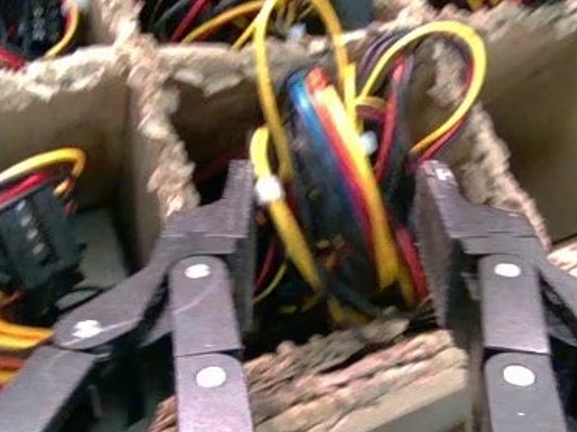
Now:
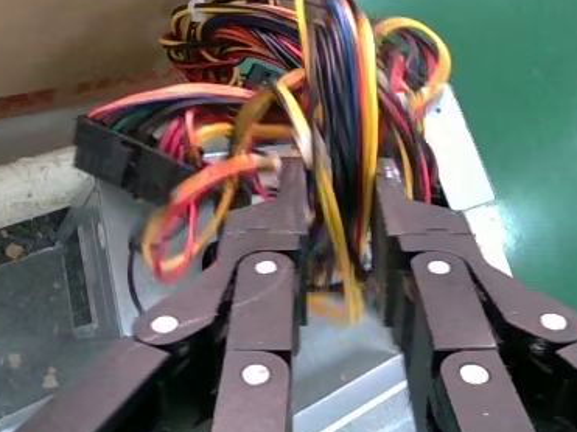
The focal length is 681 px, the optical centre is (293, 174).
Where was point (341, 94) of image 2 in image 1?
moved
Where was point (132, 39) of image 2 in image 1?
hidden
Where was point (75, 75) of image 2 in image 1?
hidden
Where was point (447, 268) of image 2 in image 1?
on the gripper
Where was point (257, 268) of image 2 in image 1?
on the gripper
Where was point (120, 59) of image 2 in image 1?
hidden
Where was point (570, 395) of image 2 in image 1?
on the gripper
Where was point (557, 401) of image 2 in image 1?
on the gripper
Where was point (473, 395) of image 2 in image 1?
on the gripper
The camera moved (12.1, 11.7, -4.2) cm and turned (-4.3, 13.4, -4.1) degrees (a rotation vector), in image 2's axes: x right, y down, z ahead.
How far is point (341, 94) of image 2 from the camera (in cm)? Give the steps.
Match in image 1: it moved, so can't triangulate
Depth by eye ≈ 15.2 cm
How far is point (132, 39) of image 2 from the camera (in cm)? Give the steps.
Match in image 1: hidden, so can't triangulate
Depth by eye ≈ 34.0 cm
